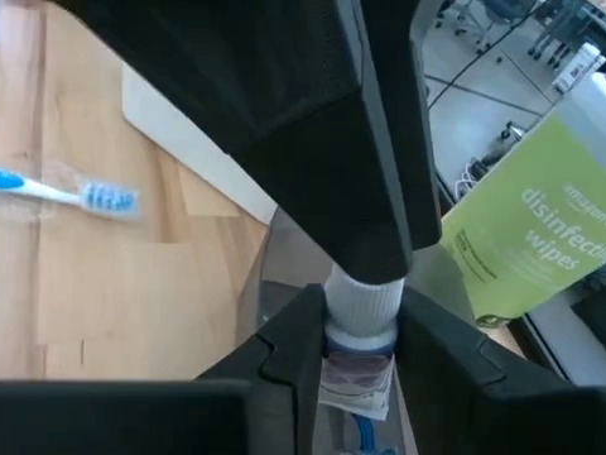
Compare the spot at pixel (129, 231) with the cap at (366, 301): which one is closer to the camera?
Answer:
The cap at (366, 301).
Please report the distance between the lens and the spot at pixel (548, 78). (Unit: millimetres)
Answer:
4332 millimetres.
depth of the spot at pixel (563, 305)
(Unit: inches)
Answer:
81.1 inches.
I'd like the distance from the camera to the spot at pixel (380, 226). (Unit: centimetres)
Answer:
7.4 centimetres.
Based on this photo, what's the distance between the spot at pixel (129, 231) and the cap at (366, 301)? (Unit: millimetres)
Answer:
237 millimetres.
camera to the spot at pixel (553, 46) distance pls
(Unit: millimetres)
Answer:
4401 millimetres.
